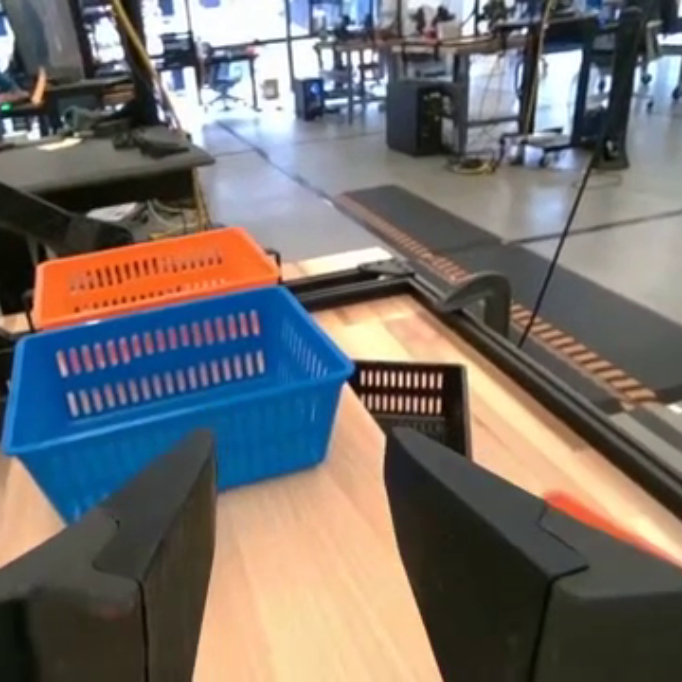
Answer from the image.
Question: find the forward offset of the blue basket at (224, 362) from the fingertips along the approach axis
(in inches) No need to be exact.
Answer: 10

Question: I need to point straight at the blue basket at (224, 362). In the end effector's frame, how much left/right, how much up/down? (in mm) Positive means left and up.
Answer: 27, -87

